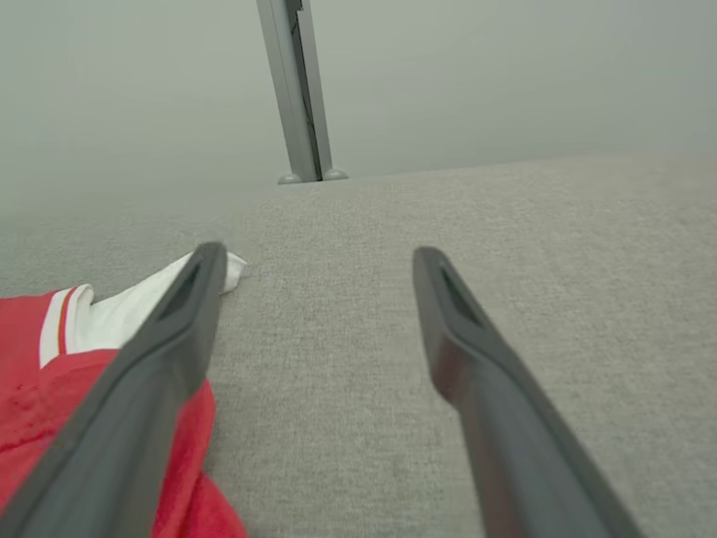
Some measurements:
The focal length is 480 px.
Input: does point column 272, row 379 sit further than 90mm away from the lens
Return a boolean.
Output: true
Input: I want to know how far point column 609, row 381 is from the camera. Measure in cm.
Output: approximately 20.2cm
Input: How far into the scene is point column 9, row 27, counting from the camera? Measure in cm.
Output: approximately 57.2cm
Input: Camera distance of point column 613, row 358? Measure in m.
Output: approximately 0.210m
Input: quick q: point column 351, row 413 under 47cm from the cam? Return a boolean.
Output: true
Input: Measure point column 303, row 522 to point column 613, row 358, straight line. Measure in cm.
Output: approximately 14.3cm
